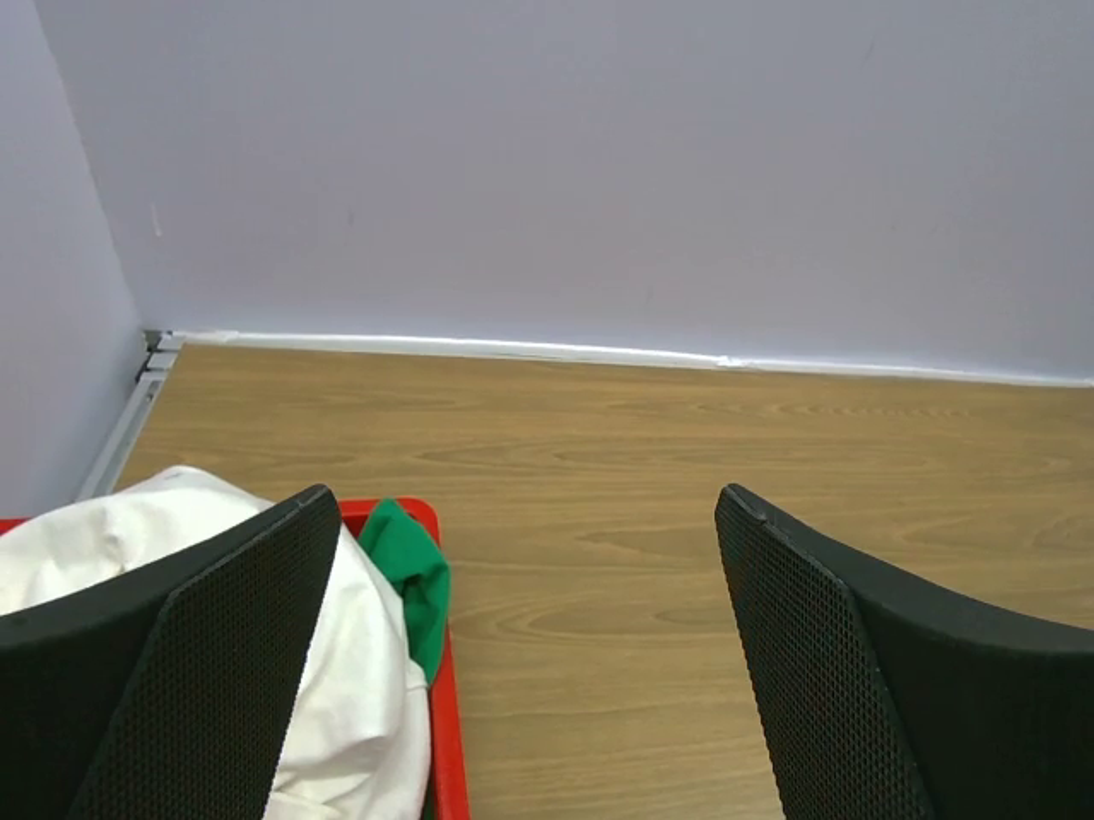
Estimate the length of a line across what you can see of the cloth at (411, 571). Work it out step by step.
Physical size: about 8.4 cm
Opposite edges: (380, 502), (444, 642)
Size in the image = sqrt((444 - 380)^2 + (642 - 502)^2) = 154 px
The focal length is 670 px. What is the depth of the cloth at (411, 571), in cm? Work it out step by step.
Distance = focal length * physical size / size in the image = 670 * 8.4 / 154 = 36.5 cm
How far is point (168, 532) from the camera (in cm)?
31.0
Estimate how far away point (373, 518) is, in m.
0.370
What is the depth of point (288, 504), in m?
0.132
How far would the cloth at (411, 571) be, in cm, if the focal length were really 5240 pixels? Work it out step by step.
Distance = focal length * physical size / size in the image = 5240 * 8.4 / 154 = 285.8 cm
